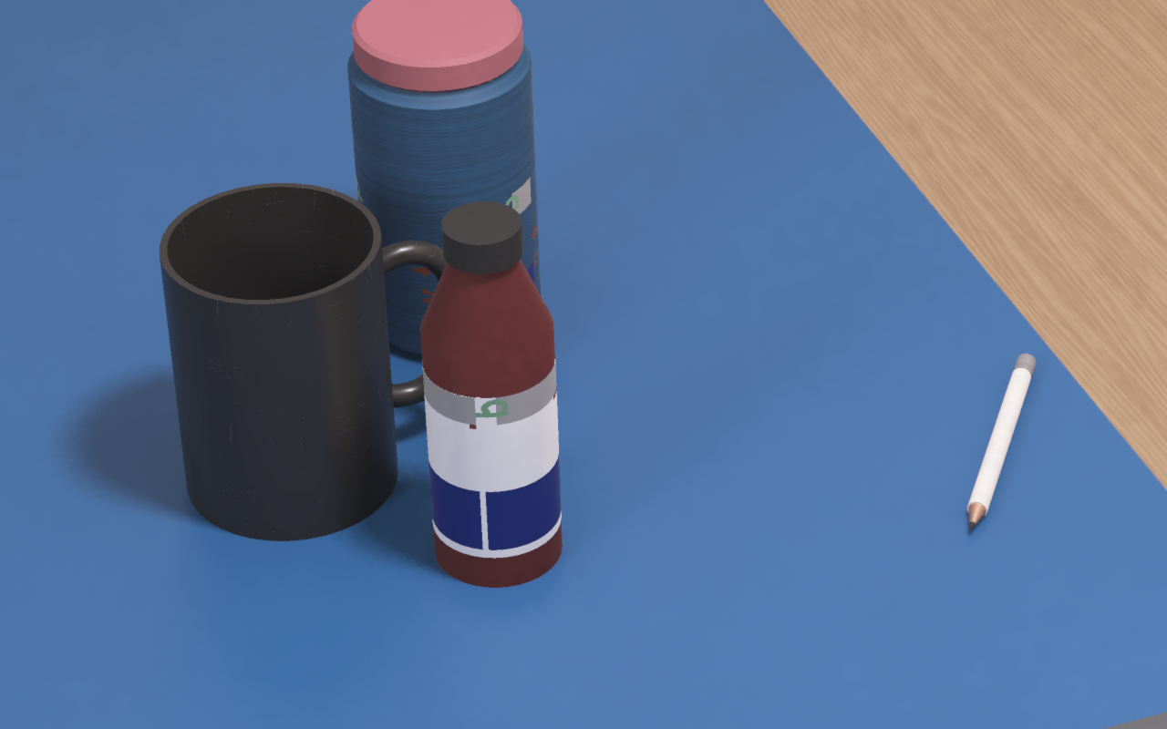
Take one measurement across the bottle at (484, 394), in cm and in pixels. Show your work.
Actual size ≈ 5.0 cm
Opposite edges: (425, 397), (556, 391)
Apparent size = √((556 - 425)² + (397 - 391)²) = 131 px
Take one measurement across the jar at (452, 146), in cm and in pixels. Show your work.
Actual size ≈ 7.5 cm
Opposite edges: (353, 151), (534, 143)
Apparent size = √((534 - 353)² + (151 - 143)²) = 181 px
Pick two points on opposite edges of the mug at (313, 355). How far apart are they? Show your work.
Actual size ≈ 14.1 cm
Opposite edges: (294, 183), (334, 532)
Apparent size = √((334 - 294)² + (532 - 183)²) = 351 px
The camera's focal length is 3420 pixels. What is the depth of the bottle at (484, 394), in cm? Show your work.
Depth = focal length · actual size / apparent size = 3420 · 5.0 / 131 = 130.5 cm
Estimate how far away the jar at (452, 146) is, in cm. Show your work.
Depth = focal length · actual size / apparent size = 3420 · 7.5 / 181 = 141.7 cm
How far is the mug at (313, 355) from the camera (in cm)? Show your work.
Depth = focal length · actual size / apparent size = 3420 · 14.1 / 351 = 137.4 cm
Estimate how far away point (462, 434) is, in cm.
129.8
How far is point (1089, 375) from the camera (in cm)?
262.0
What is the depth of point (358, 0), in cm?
172.7
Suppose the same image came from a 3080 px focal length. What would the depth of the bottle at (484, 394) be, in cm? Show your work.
Depth = focal length · actual size / apparent size = 3080 · 5.0 / 131 = 117.6 cm
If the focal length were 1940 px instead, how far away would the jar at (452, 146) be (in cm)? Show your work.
Depth = focal length · actual size / apparent size = 1940 · 7.5 / 181 = 80.4 cm
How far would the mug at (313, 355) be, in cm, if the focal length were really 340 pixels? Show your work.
Depth = focal length · actual size / apparent size = 340 · 14.1 / 351 = 13.7 cm
